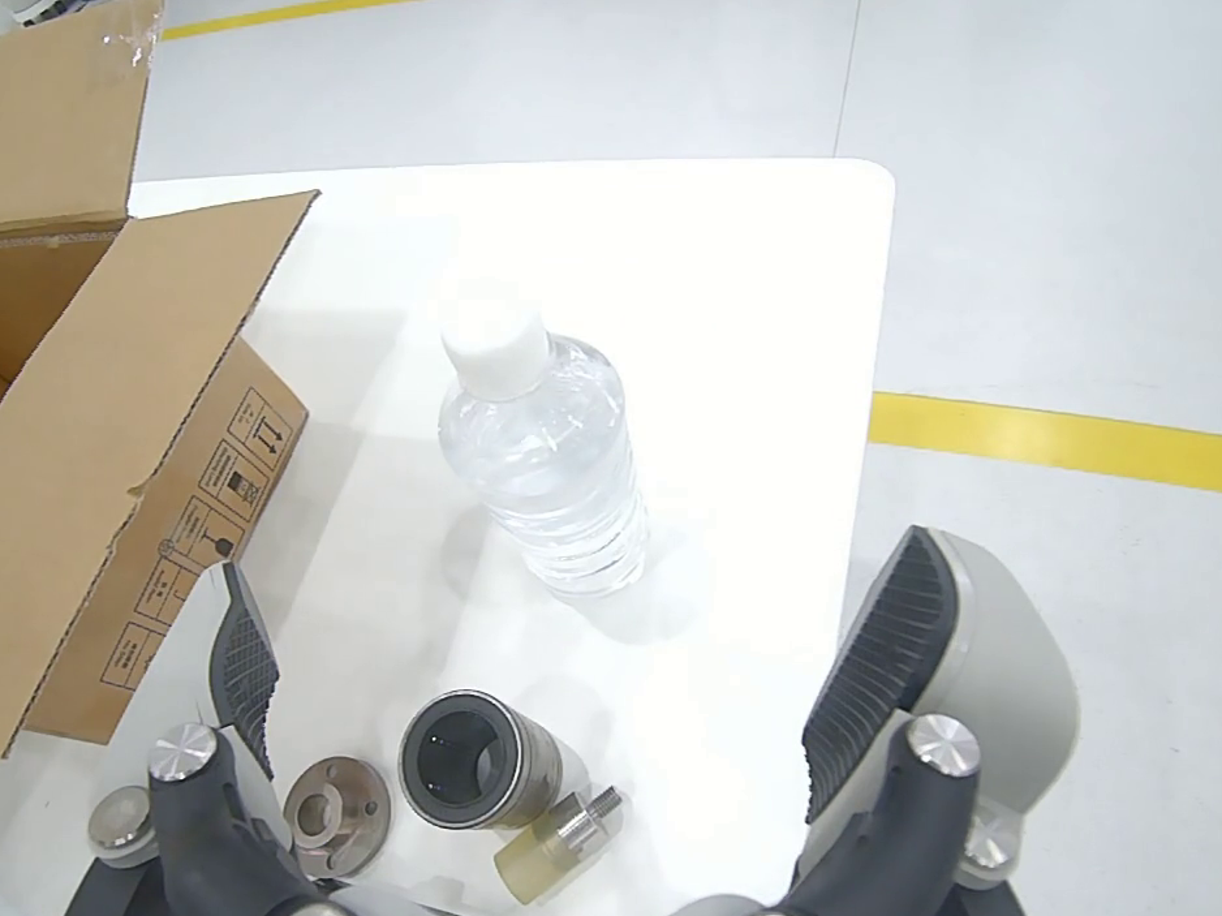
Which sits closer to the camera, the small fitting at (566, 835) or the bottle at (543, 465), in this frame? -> the bottle
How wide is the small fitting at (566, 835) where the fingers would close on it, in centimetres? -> about 2.6 cm
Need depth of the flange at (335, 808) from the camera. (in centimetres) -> about 28.7 cm
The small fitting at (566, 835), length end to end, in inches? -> about 2.3 in
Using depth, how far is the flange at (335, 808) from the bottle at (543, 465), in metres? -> about 0.198 m
